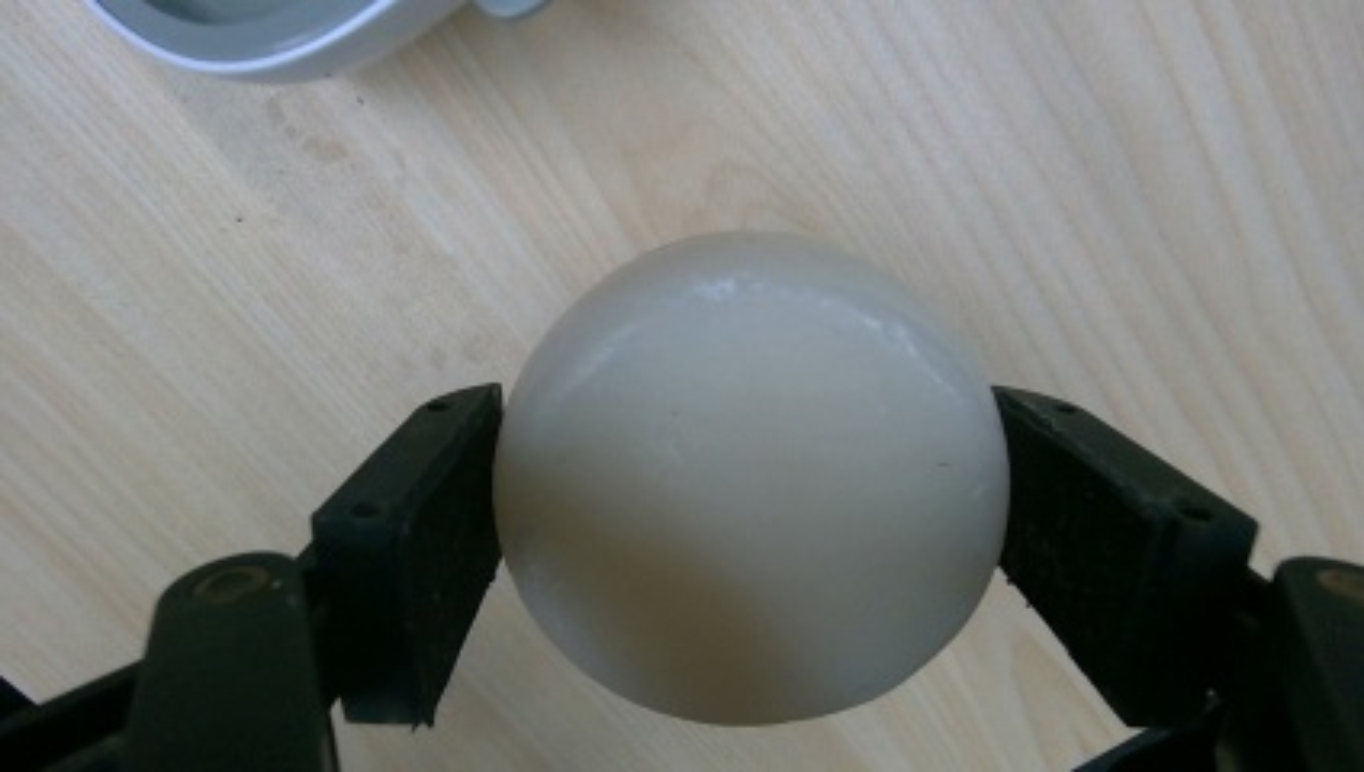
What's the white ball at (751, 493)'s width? About 6.0 centimetres
